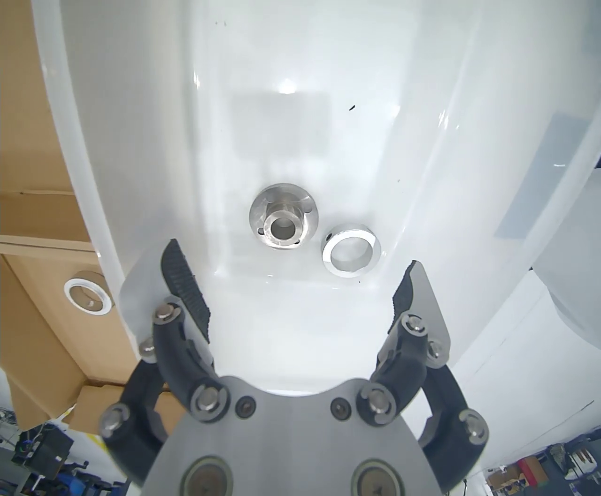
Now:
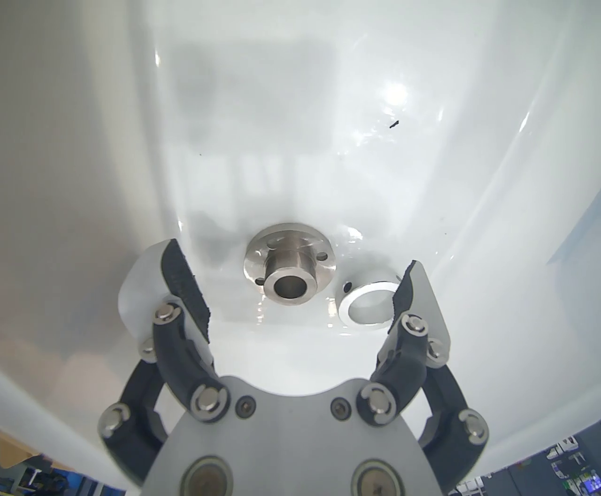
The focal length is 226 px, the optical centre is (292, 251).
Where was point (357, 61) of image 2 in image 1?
[323, 70]
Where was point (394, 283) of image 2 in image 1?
[366, 232]
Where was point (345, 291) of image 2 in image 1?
[327, 239]
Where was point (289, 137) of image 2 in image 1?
[282, 120]
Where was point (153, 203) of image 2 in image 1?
[188, 168]
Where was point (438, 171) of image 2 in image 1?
[388, 144]
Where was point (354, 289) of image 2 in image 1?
[334, 236]
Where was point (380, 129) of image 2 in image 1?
[343, 111]
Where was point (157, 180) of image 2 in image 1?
[192, 150]
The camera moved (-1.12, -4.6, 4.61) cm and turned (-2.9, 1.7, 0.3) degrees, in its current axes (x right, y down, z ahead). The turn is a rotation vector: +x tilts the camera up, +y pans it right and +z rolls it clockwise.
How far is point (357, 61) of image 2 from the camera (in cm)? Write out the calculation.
In image 1: (323, 70)
Lens distortion: too large to triangulate
Depth ≈ 8.7 cm
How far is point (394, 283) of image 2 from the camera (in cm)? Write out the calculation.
In image 1: (366, 232)
Lens distortion: small
Without the rotation = (366, 232) rotated by (2.9, -1.7, -0.3) degrees = (359, 220)
Disparity in y = 220 − 283 = -63 px
Pixels from centre = 220 − 251 = -31 px
Depth = (focal length × move down − pixels from centre × move ahead) / disparity = (226 × (-4.6) − (-31) × 4.61) / (-63) = (-1039.6 − (-142.91)) / (-63) = -896.69 / (-63) = 14.2 cm
